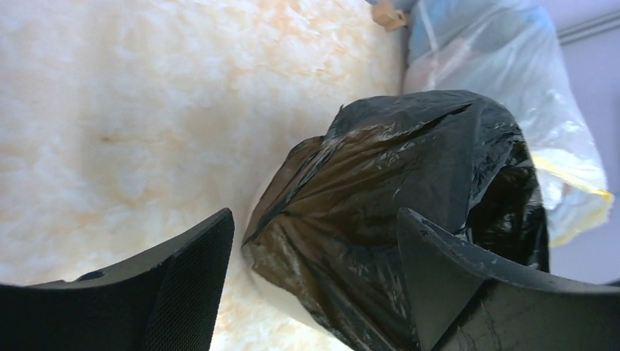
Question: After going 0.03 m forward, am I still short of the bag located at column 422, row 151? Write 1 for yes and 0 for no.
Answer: 1

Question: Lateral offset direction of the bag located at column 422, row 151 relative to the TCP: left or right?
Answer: Relative to the gripper, the bag located at column 422, row 151 is on the right.

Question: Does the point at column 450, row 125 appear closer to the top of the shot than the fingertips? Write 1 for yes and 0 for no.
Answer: 1.

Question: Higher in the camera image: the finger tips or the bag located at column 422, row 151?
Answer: The bag located at column 422, row 151 is higher in the camera image.

